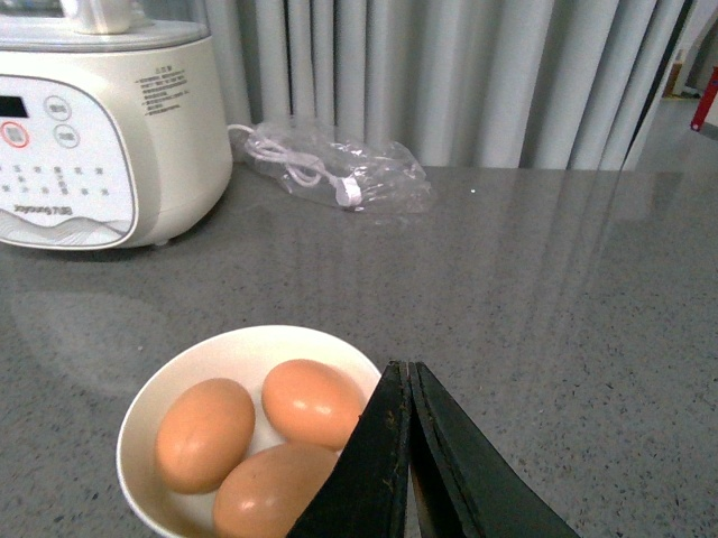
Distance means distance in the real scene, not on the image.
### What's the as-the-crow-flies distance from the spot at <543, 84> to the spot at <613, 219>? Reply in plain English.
Between the spot at <543, 84> and the spot at <613, 219>, the distance is 9 inches.

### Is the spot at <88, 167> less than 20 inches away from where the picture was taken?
Yep.

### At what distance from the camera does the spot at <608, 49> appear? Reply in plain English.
Looking through the camera, the spot at <608, 49> is about 22 inches away.

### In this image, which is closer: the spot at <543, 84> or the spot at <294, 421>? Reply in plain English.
Of the spot at <543, 84> and the spot at <294, 421>, nearest the camera position is the spot at <294, 421>.

